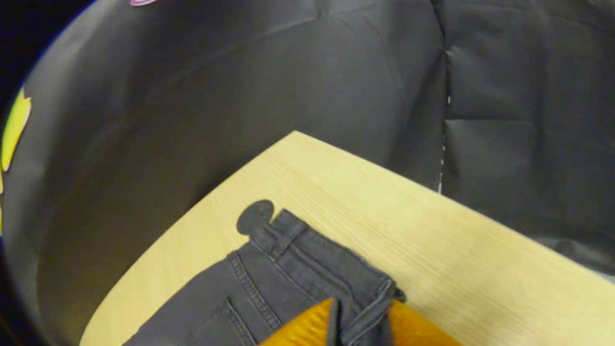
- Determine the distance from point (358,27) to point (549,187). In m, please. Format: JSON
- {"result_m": 0.785}
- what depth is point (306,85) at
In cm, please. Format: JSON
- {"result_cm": 41.1}
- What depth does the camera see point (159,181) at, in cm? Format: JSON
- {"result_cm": 35.6}
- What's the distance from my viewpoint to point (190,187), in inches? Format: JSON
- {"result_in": 15.2}
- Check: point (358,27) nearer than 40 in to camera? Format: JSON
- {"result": true}
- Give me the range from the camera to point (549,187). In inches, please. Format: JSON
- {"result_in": 19.7}
